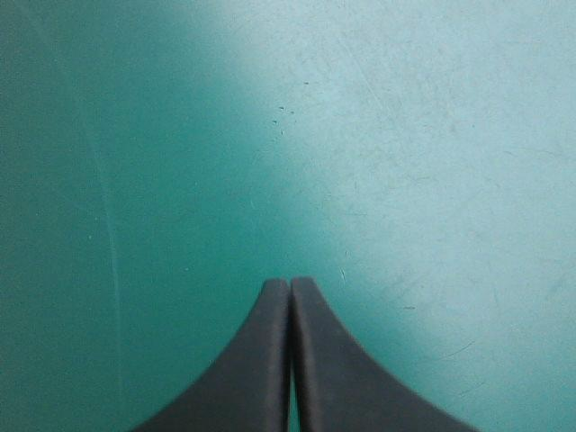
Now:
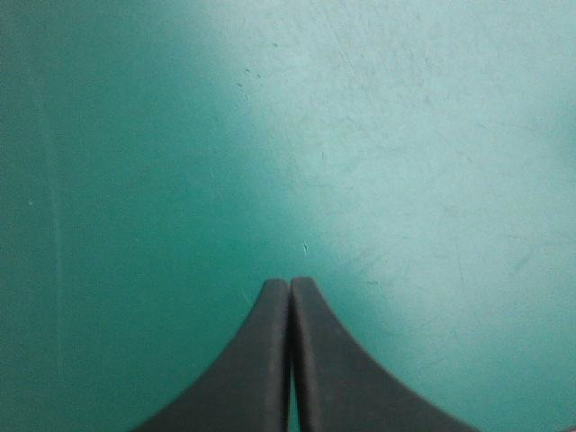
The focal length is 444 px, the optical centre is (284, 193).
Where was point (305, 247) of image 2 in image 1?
[342, 273]
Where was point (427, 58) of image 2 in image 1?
[451, 90]
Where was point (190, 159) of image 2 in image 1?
[230, 193]
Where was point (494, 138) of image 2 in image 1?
[521, 163]
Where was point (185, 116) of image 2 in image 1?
[225, 153]
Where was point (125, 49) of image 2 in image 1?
[168, 93]
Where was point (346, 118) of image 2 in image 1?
[376, 149]
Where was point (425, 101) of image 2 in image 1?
[451, 130]
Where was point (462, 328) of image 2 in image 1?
[499, 349]
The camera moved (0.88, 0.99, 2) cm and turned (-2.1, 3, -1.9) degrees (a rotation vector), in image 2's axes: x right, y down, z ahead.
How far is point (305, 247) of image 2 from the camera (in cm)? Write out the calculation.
Same point in image 1: (342, 273)
Lens distortion: small
Without the rotation = (342, 273) rotated by (2.1, -3, 1.9) degrees = (316, 257)
Shift in x = 316 - 305 = 11 px
Pixels from centre = 316 - 284 = 32 px
Depth = (focal length × move right - pixels from centre × move ahead) / shift = (444 × 0.88 - 32 × 2) / 11 = (390.72 - 64) / 11 = 326.72 / 11 = 29.7 cm
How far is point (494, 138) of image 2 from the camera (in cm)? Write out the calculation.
Same point in image 1: (521, 163)
Lens distortion: small
Without the rotation = (521, 163) rotated by (2.1, -3, 1.9) degrees = (494, 155)
Shift in y = 155 - 138 = 17 px
Pixels from centre = 155 - 193 = -38 px
Depth = (focal length × move down - pixels from centre × move ahead) / shift = (444 × 0.99 - (-38) × 2) / 17 = (439.56 - (-76)) / 17 = 515.56 / 17 = 30.3 cm
